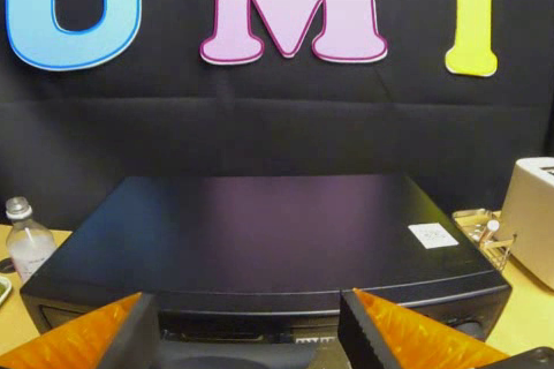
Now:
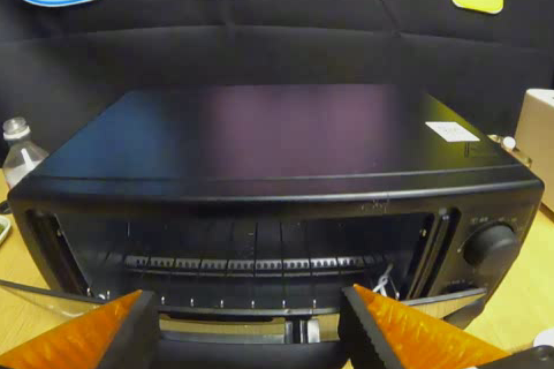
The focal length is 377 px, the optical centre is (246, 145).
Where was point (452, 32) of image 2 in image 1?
[445, 99]
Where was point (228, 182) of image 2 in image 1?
[223, 296]
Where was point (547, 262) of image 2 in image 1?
[528, 326]
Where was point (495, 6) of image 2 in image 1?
[489, 69]
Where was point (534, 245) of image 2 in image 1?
[515, 311]
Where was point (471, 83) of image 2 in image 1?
[463, 145]
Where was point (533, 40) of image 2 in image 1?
[526, 99]
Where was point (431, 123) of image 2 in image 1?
[414, 227]
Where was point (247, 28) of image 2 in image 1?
[243, 101]
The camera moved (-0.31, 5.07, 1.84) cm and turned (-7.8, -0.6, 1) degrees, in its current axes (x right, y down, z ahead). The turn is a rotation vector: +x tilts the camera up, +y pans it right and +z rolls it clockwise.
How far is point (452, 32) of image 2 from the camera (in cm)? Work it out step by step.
Match in image 1: (445, 99)
Lens distortion: too large to triangulate
Estimated depth ~ 65.9 cm
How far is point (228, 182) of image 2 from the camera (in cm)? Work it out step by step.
Match in image 1: (223, 296)
Lens distortion: too large to triangulate
Estimated depth ~ 19.3 cm
